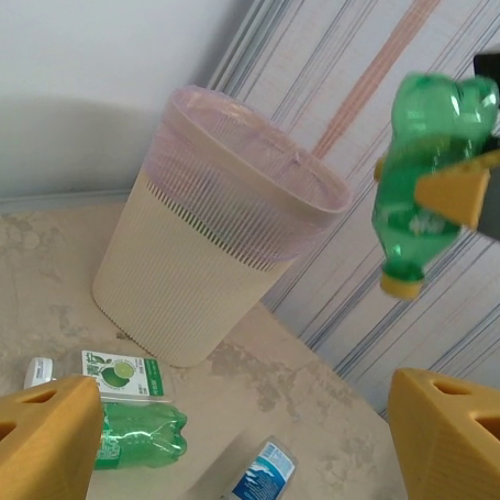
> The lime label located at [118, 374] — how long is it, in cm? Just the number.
9.1
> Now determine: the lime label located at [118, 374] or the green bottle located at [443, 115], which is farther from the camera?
lime label
